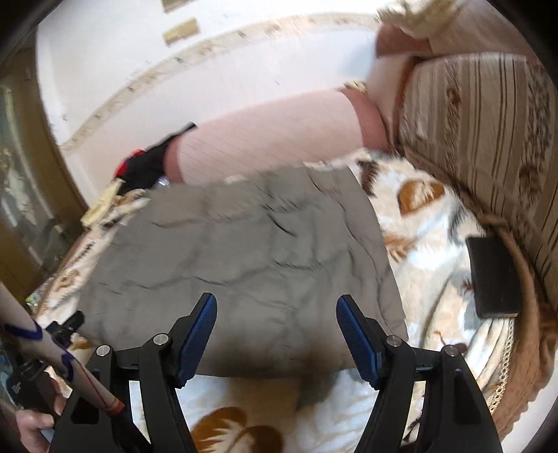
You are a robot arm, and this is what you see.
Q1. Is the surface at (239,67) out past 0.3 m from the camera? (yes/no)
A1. yes

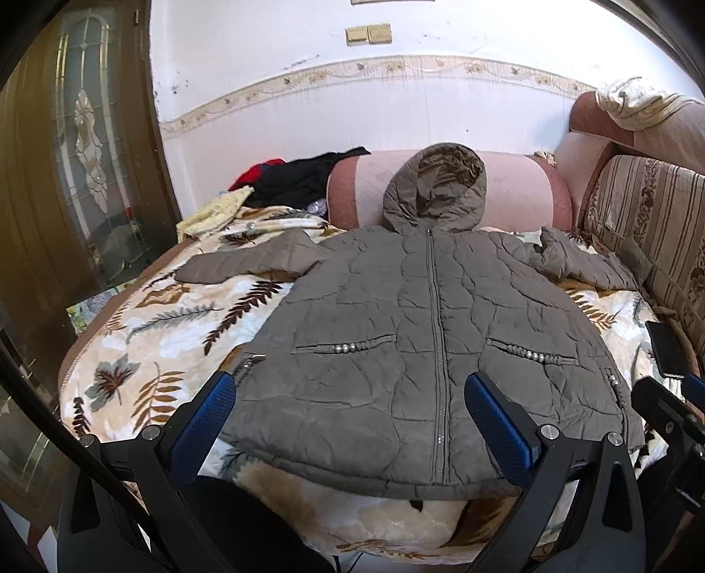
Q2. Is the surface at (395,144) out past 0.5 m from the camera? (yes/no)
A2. yes

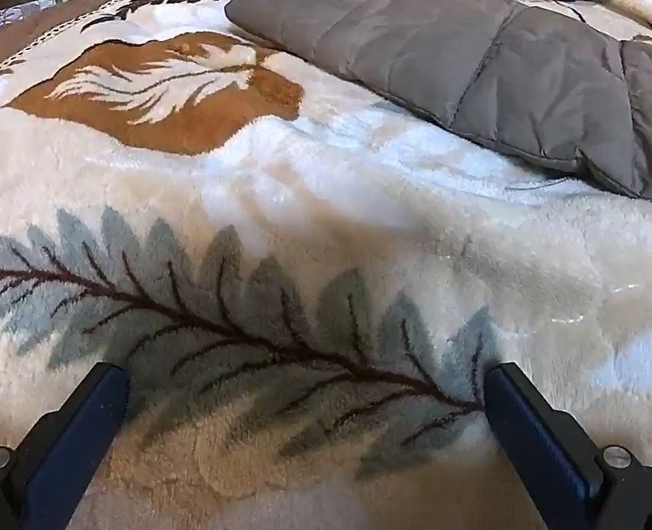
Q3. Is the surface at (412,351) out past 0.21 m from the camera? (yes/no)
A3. no

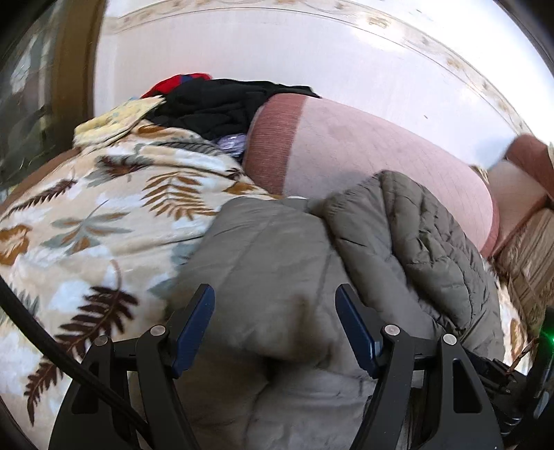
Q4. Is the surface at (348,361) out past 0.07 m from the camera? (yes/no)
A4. yes

